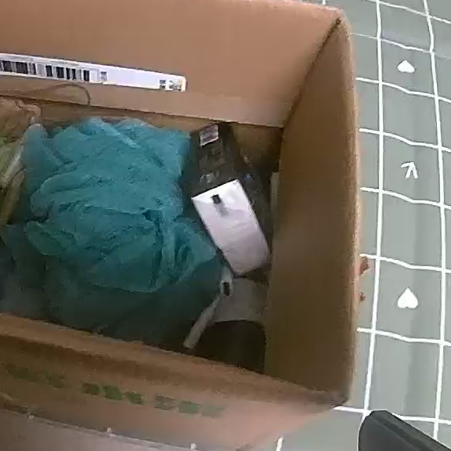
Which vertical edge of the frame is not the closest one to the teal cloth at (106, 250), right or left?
right
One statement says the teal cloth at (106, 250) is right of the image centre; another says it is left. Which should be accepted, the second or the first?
the second
